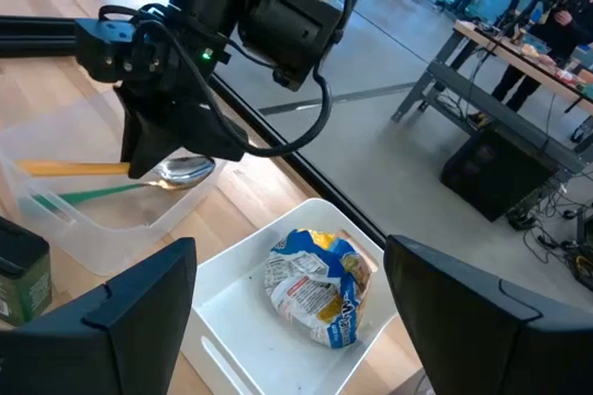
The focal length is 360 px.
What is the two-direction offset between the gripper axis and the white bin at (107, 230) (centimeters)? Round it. 14 centimeters to the left and 7 centimeters down
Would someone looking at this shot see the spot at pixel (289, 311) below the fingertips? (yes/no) yes
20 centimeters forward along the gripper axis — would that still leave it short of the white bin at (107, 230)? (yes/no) no
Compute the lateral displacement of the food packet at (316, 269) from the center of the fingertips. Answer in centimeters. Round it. 3 centimeters to the right
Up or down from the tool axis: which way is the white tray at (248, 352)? down
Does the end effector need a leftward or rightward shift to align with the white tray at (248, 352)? left
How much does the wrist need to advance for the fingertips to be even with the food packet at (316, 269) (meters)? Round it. roughly 0.17 meters
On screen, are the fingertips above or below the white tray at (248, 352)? above
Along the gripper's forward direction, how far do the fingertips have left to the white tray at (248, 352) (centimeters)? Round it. roughly 16 centimeters
